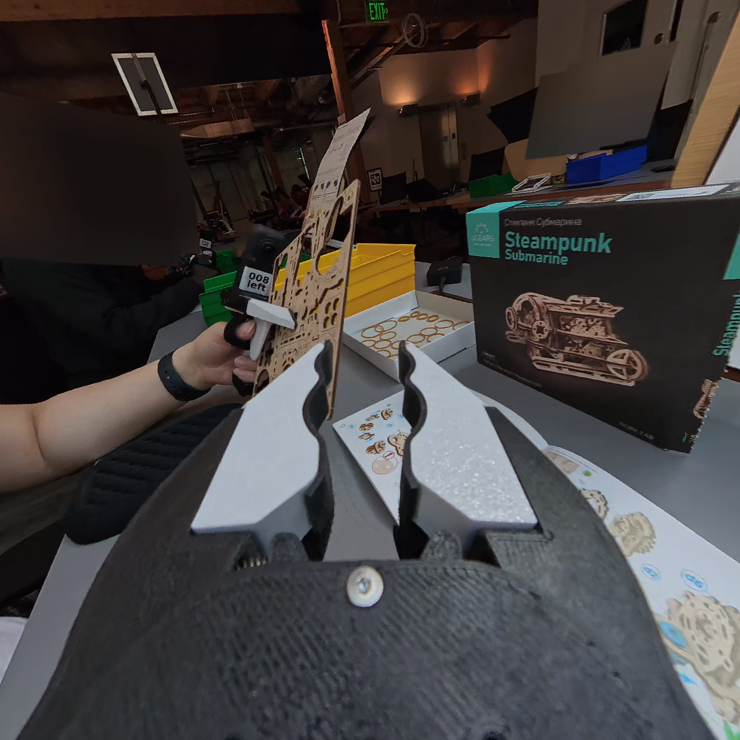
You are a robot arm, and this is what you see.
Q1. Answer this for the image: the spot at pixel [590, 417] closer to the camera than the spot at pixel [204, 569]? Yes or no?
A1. No.

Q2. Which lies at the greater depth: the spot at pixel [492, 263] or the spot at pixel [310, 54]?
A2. spot at pixel [310, 54]

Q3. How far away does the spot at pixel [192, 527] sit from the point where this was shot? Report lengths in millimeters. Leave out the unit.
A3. 63

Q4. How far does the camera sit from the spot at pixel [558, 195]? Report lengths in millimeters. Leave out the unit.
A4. 1517

